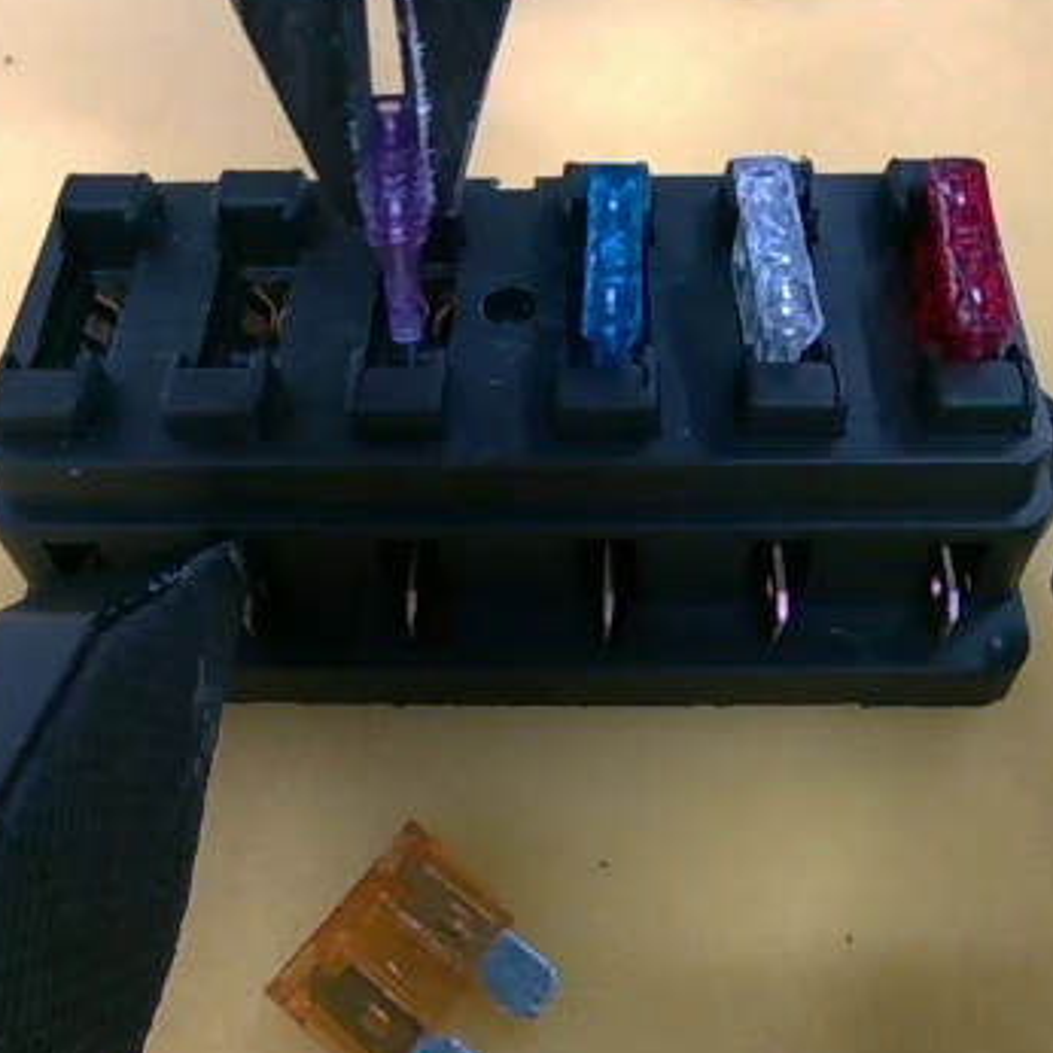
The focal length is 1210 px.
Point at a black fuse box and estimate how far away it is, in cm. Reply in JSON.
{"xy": [473, 518], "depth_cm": 10.0}
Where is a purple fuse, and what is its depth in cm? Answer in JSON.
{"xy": [394, 171], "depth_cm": 9.8}
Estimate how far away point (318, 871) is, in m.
0.11
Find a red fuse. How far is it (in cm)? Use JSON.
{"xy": [960, 293], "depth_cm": 9.7}
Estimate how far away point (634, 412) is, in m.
0.10
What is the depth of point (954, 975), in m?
0.10
